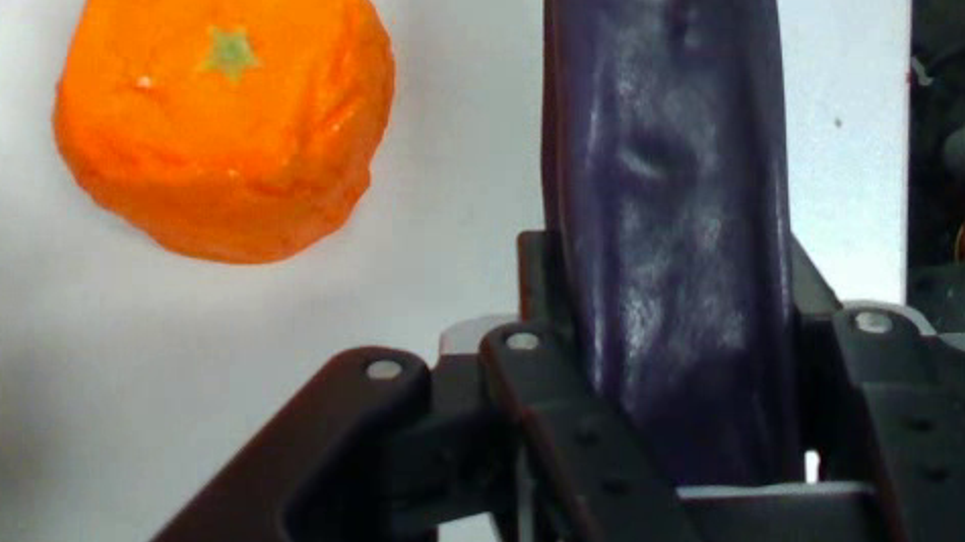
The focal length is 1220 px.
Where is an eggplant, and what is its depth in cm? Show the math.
Pixel: (663, 51)
Opposite edges: (544, 80), (780, 70)
Size in pixels = √((780 - 544)² + (80 - 70)²) = 236 px
Physical size ≈ 3.2 cm
Depth = focal length · physical size / size in pixels = 1220 · 3.2 / 236 = 16.5 cm
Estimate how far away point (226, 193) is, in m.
0.212
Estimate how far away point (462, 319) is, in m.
0.260
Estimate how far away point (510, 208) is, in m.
0.265
